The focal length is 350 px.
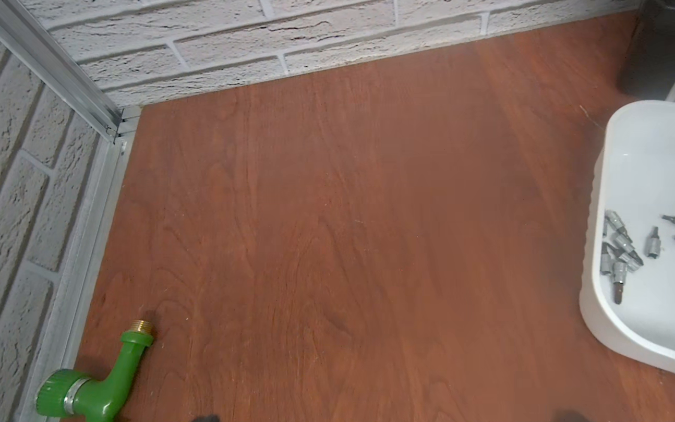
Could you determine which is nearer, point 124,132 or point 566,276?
point 566,276

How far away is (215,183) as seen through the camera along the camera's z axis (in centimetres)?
48.5

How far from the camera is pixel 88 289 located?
455 millimetres

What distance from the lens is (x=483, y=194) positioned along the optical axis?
385mm

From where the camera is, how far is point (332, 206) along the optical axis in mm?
425

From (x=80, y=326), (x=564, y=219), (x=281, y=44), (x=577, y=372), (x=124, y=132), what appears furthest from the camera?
(x=124, y=132)

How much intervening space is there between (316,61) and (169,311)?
0.389 metres

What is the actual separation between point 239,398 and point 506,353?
9.92 inches

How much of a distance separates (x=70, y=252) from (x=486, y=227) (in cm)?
51.9

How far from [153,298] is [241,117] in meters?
0.255

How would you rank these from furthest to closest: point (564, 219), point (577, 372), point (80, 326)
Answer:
point (80, 326), point (564, 219), point (577, 372)

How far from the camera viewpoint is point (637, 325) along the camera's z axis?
279 mm

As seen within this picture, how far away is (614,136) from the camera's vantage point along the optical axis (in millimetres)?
347

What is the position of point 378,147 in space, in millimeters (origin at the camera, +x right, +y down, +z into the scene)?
(56, -76, 454)

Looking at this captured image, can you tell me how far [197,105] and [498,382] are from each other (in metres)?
0.535

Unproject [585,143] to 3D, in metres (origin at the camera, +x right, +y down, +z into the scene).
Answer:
(0.301, -0.077, 0.387)

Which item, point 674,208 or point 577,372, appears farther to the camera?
point 674,208

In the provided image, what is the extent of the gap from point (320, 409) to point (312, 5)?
0.478 meters

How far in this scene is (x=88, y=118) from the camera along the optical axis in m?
0.588

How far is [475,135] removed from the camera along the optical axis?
42.9cm

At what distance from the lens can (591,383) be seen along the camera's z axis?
0.271 metres

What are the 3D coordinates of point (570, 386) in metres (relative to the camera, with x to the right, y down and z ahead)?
(0.203, 0.144, 0.274)

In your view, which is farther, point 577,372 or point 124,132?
point 124,132
